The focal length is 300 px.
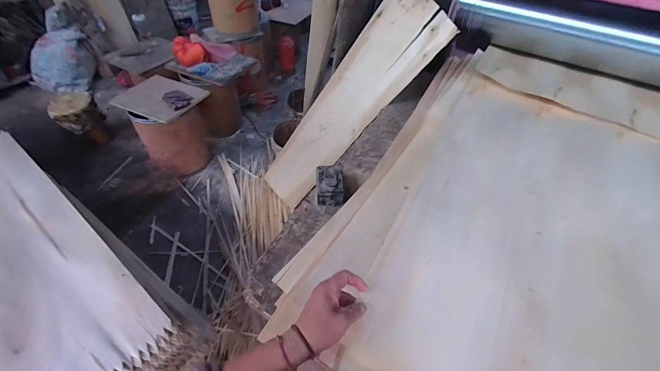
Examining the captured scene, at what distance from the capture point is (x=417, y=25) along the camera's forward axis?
3.411ft

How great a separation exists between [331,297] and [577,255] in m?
0.567

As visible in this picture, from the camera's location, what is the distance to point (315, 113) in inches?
56.15

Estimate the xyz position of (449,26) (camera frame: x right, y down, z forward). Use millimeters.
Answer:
(389, -516, 966)

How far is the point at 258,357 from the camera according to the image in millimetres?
347

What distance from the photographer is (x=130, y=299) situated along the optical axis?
2.566 ft

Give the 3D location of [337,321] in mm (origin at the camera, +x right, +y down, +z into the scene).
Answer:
(10, 171, 375)

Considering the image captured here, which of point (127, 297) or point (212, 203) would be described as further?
point (212, 203)

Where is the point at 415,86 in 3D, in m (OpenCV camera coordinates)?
(0.347, -0.400, 1.209)

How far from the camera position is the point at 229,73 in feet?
6.695

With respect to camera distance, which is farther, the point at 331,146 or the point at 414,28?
the point at 331,146

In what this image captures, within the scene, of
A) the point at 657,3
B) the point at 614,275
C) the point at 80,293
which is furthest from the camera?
the point at 657,3

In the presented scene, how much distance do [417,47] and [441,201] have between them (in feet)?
2.206

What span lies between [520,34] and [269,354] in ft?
4.649

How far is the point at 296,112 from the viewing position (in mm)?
1869

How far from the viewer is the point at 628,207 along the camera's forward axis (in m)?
0.733

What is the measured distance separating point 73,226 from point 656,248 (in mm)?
1490

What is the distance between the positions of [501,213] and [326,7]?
992 mm

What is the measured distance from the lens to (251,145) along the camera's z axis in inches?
90.06

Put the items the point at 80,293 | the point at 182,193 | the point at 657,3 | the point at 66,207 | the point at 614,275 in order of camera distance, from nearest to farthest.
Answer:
1. the point at 614,275
2. the point at 80,293
3. the point at 66,207
4. the point at 657,3
5. the point at 182,193

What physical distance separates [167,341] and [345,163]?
0.690 meters

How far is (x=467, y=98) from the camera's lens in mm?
1000

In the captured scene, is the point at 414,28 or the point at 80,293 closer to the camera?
the point at 80,293
